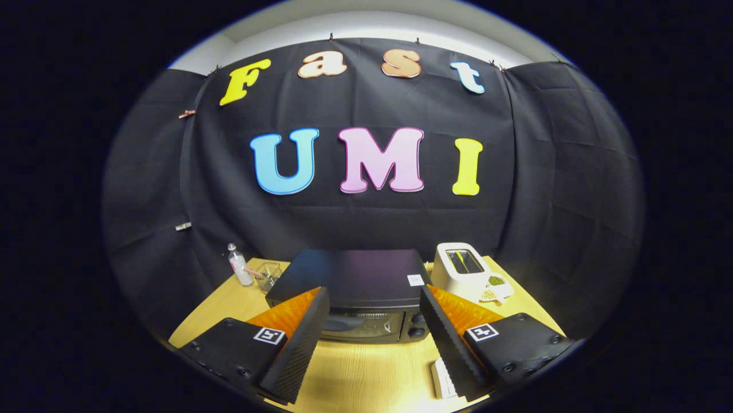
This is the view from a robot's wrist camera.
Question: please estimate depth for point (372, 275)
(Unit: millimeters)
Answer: 363 mm

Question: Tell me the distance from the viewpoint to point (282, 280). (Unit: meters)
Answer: 0.330 m

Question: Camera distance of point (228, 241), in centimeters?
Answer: 75.0 cm

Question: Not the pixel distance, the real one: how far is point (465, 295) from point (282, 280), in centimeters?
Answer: 44.0 cm

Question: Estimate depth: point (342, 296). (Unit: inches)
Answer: 11.6 in

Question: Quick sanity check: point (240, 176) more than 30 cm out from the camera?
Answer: yes

